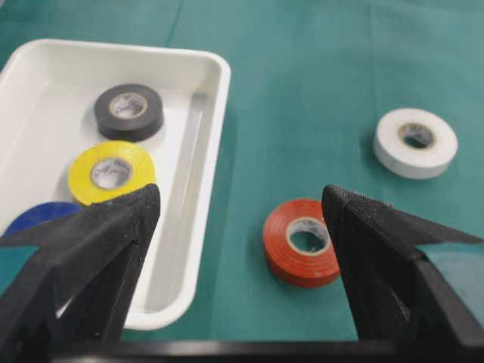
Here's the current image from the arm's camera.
Q1. What width must the gripper clear to close on the white roll at x=414, y=141, in mm?
A1. roughly 74 millimeters

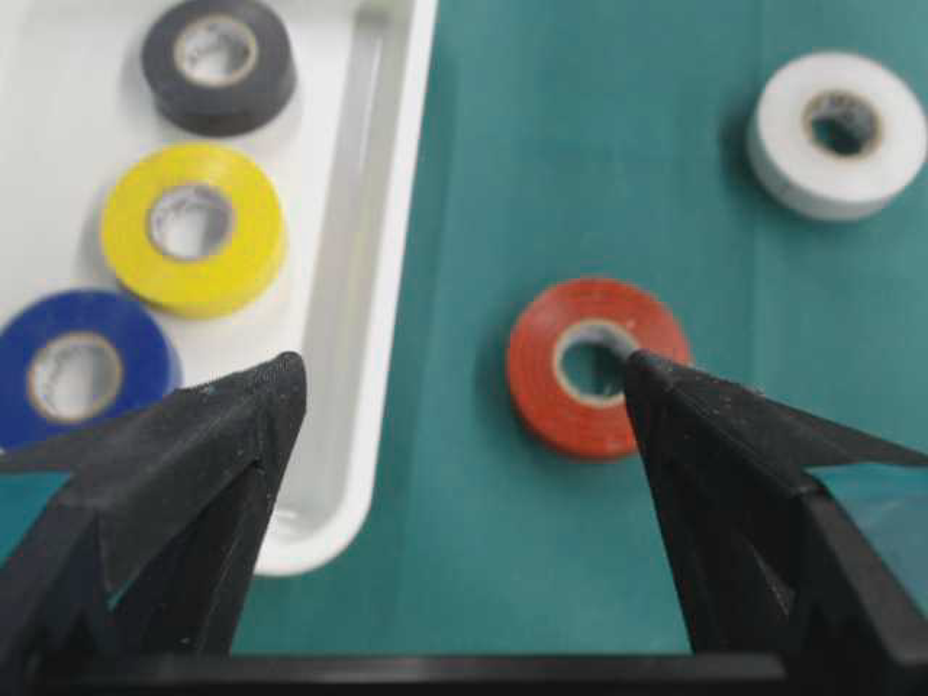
Q2. What width must the gripper clear to close on the yellow tape at x=208, y=286, in mm?
A2. roughly 76 millimeters

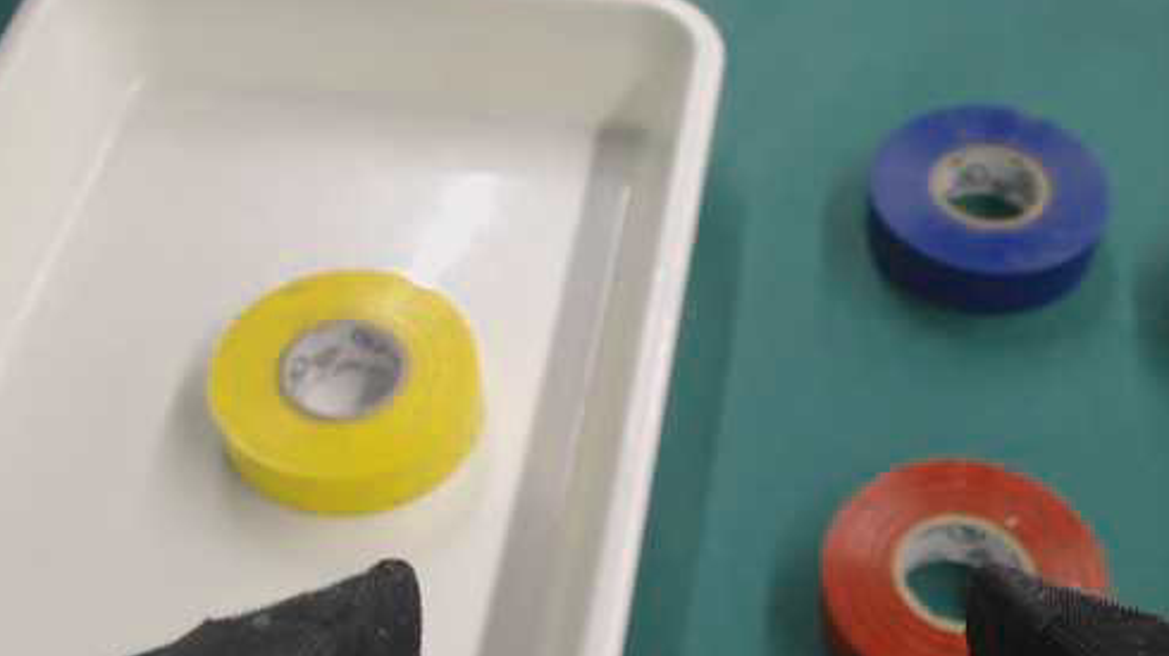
Q3. What width must the gripper clear to close on the blue roll at x=988, y=201, in mm?
A3. roughly 73 millimeters

